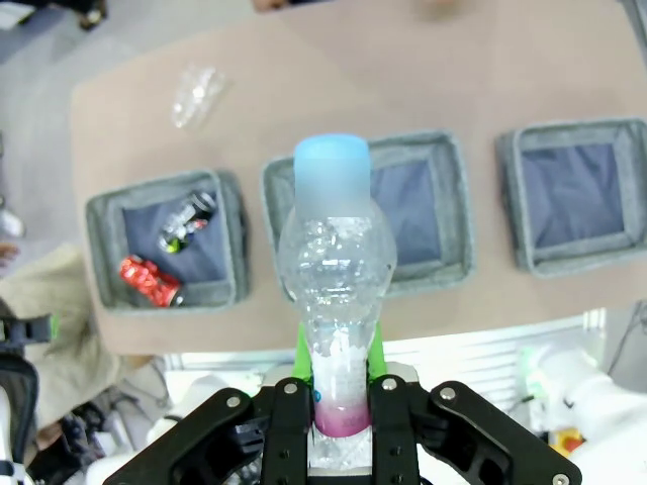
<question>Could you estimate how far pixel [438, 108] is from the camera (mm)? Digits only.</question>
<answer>541</answer>
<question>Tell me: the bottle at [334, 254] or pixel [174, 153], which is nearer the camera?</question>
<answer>bottle at [334, 254]</answer>
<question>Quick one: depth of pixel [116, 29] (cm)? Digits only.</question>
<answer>159.1</answer>
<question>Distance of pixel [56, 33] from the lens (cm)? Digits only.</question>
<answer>169.9</answer>
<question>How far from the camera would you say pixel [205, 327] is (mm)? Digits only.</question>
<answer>653</answer>
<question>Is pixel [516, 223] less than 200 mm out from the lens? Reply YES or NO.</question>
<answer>NO</answer>
